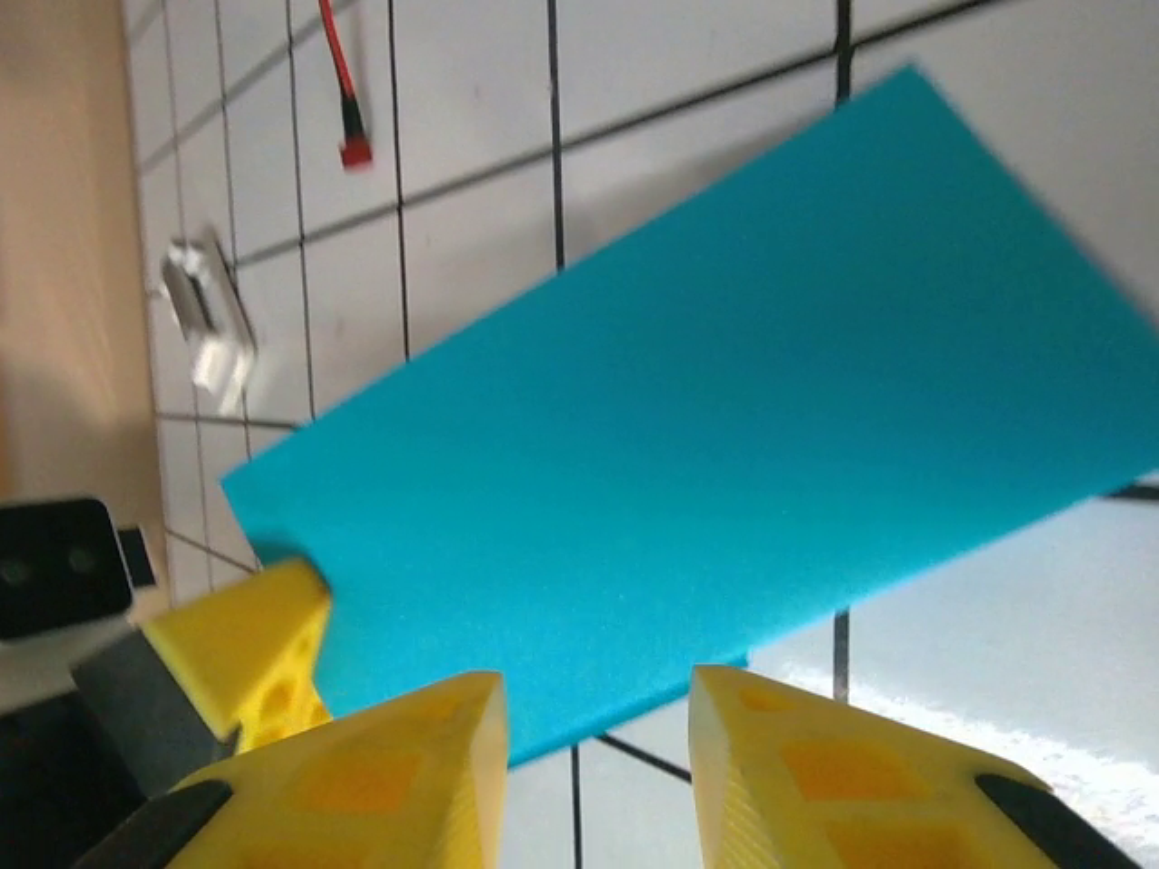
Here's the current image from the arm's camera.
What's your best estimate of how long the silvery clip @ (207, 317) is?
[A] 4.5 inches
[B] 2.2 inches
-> A
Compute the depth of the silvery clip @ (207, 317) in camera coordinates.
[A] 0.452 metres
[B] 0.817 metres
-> A
